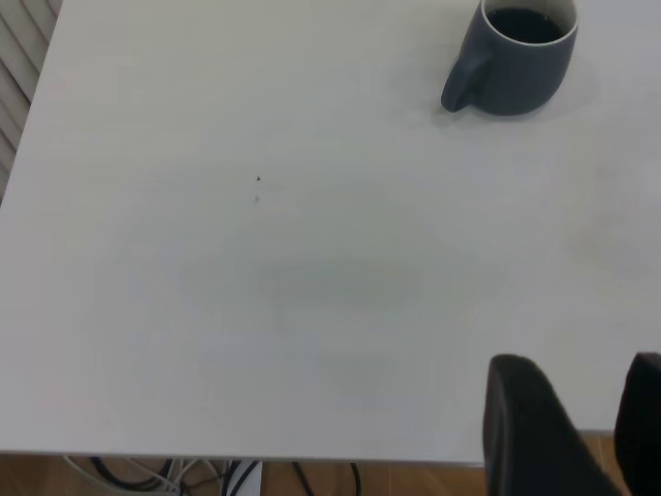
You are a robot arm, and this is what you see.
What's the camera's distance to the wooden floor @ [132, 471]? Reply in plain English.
Roughly 50.2 inches.
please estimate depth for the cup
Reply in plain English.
The depth is 20.2 inches.
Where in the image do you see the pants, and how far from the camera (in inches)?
I'd need a view that shows the pants, and this one doesn't.
